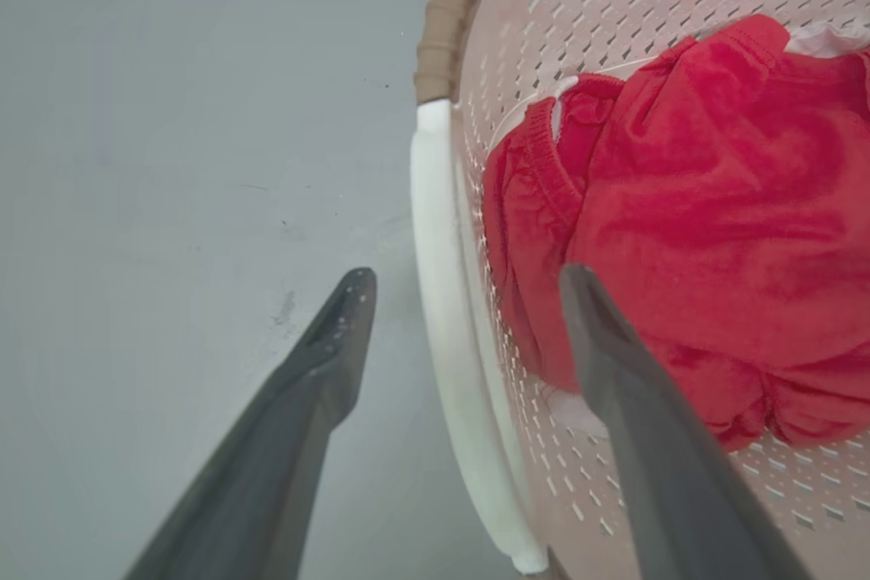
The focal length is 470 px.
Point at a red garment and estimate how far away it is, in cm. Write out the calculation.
Location: (753, 182)
Endpoints: (734, 24), (738, 446)
Size in pixels = √((738 − 734)² + (446 − 24)²) = 422 px
Actual size ≈ 21.2 cm
Depth = focal length × actual size ÷ size in pixels = 470 × 21.2 ÷ 422 = 23.6 cm
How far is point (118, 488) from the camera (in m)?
0.294
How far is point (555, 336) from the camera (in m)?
0.243
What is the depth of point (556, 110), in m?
0.248
